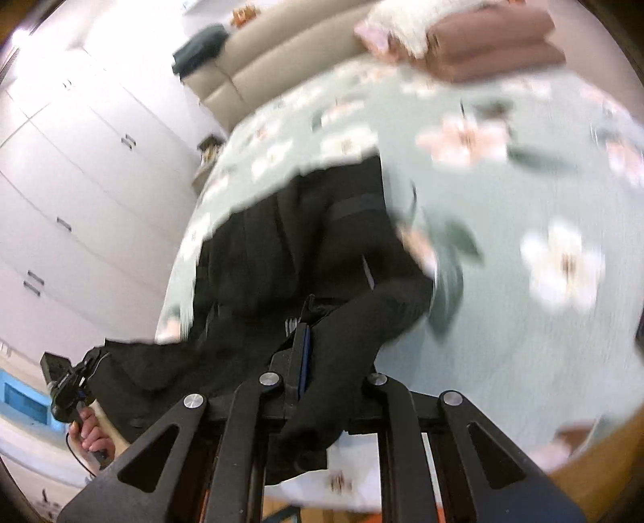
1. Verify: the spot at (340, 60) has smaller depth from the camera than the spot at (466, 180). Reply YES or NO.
NO
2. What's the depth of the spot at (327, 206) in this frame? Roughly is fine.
0.41 m
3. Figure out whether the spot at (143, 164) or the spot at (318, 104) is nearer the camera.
The spot at (318, 104)
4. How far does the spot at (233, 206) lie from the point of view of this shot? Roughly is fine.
0.79 m
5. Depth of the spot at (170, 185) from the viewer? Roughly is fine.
1.65 m
